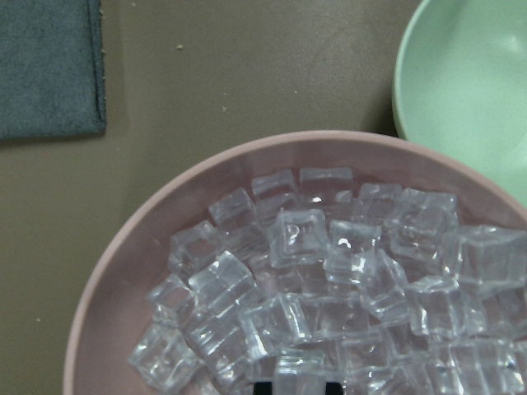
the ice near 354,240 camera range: 0.17 m
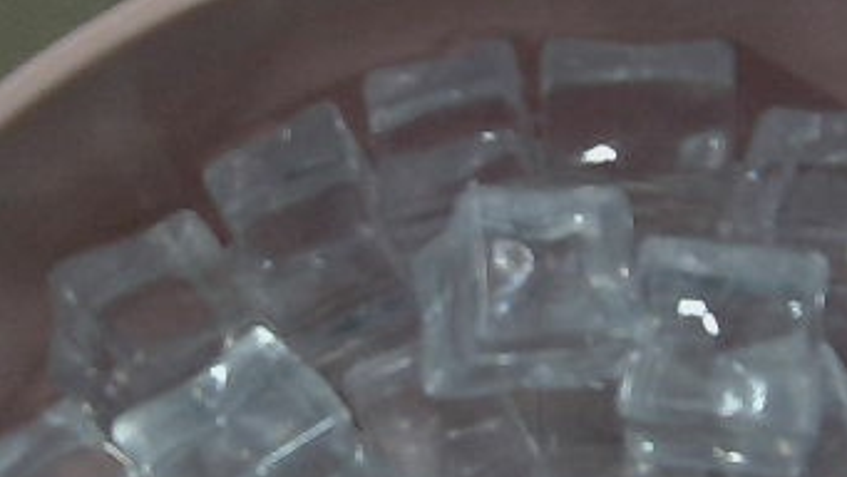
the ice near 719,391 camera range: 0.15 m
